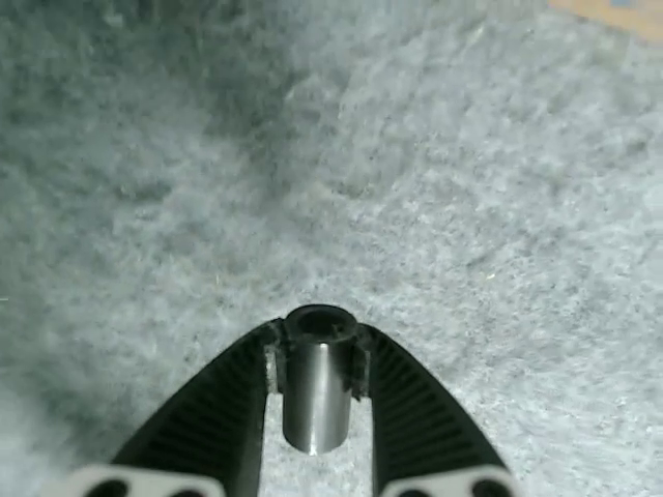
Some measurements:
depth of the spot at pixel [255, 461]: 3.7 inches.
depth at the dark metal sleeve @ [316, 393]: 4.5 inches.
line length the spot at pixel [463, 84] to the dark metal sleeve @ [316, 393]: 5.0 inches.
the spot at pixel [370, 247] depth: 7.5 inches.
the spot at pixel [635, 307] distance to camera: 8.0 inches.
